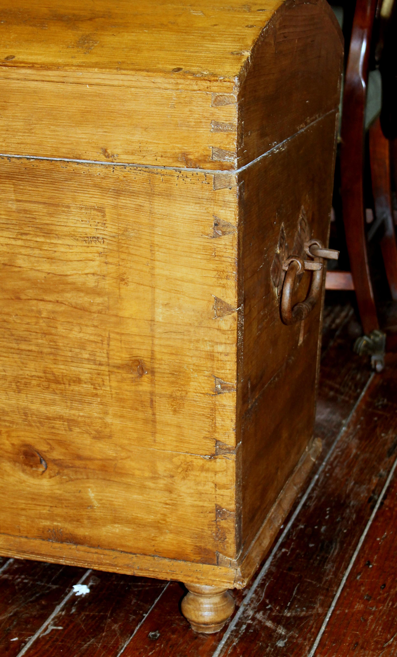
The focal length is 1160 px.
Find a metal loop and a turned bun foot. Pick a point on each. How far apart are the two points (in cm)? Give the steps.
Metal loop: at (288, 290), depth ≈ 133.4 cm
Turned bun foot: at (207, 607), depth ≈ 135.9 cm
Offset across the image ≈ 38.2 cm
Depth offset = 135.9 − 133.4 = 2.5 cm
Distance = √(offset across the image² + depth offset²) = √(38.2² + 2.5²) = 38.3 cm
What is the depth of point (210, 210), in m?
1.189
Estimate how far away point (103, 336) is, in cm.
127.4
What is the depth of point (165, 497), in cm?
132.1
